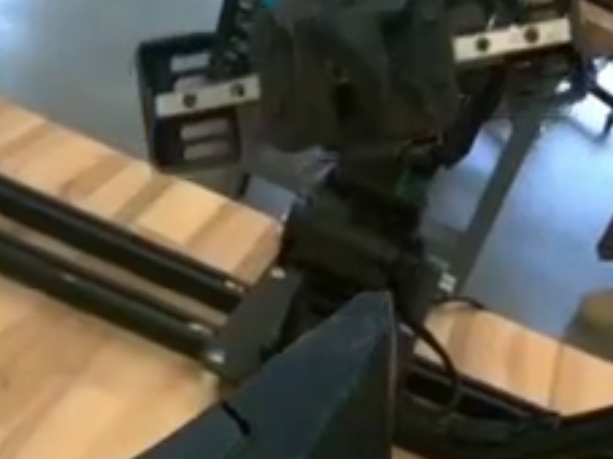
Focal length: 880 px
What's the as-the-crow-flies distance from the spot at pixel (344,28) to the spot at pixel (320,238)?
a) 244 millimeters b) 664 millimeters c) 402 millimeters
a

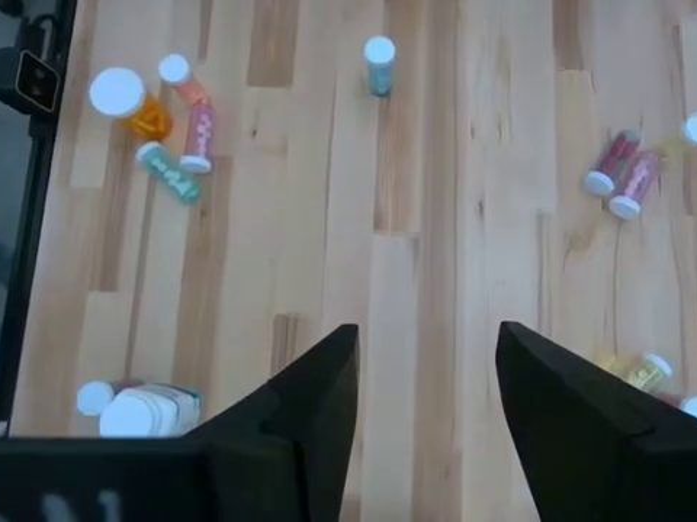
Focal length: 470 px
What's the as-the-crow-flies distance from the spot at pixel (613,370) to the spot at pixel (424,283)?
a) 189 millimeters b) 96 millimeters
a

